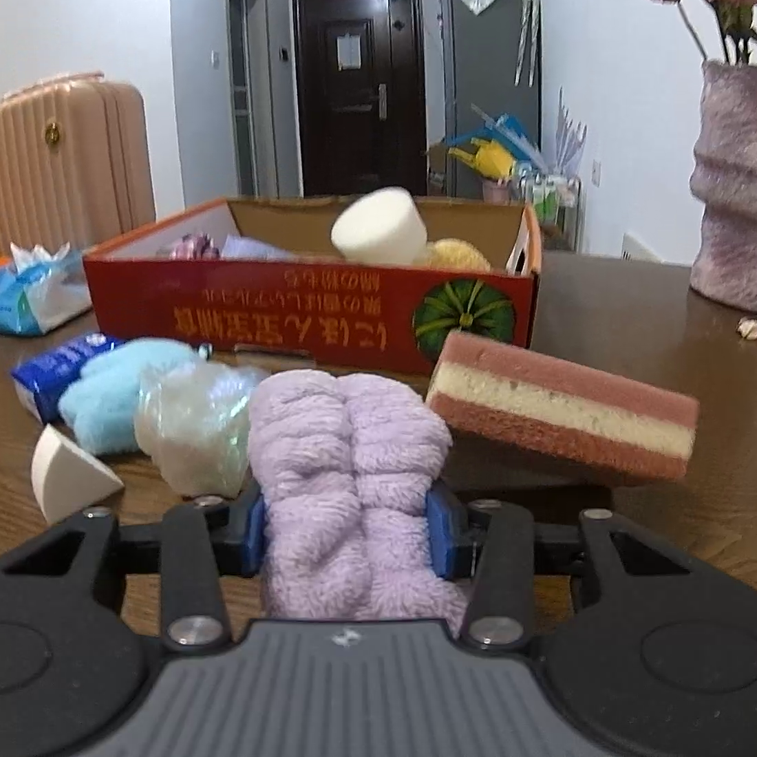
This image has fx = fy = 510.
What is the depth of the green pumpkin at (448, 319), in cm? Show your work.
Real size ≈ 6.0 cm
Opposite edges: (413, 328), (513, 303)
Size in the image = sqrt((513 - 413)^2 + (328 - 303)^2) = 103 px
Distance = focal length * real size / size in the image = 510 * 6.0 / 103 = 29.7 cm
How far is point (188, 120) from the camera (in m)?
2.64
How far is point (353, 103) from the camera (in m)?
4.33
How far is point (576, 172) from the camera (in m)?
1.85
